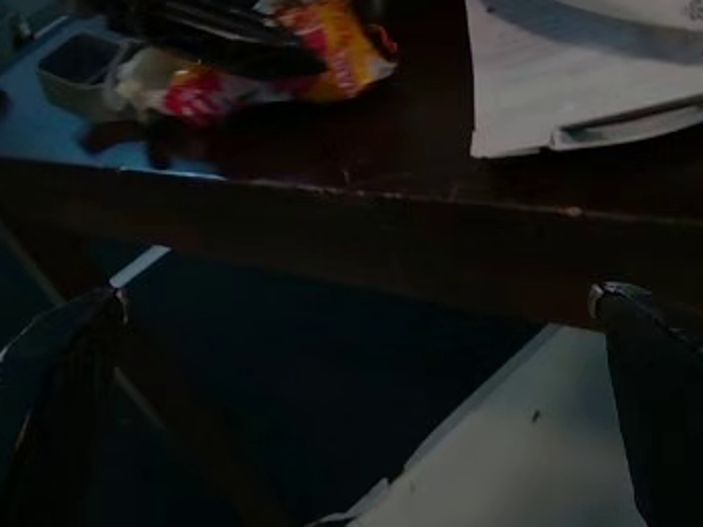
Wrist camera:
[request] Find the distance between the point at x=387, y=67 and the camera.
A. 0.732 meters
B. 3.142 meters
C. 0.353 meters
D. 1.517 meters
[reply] C. 0.353 meters
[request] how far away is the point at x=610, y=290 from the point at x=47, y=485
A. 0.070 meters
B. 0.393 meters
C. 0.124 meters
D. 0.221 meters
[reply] A. 0.070 meters
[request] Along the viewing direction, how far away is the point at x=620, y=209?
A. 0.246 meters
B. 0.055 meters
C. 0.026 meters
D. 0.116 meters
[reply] A. 0.246 meters
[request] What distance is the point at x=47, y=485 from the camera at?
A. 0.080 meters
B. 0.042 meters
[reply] A. 0.080 meters
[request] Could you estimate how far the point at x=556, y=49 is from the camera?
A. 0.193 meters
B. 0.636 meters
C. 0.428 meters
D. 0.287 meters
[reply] D. 0.287 meters
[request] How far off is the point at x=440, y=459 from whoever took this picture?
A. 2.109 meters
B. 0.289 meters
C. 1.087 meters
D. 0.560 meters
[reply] C. 1.087 meters
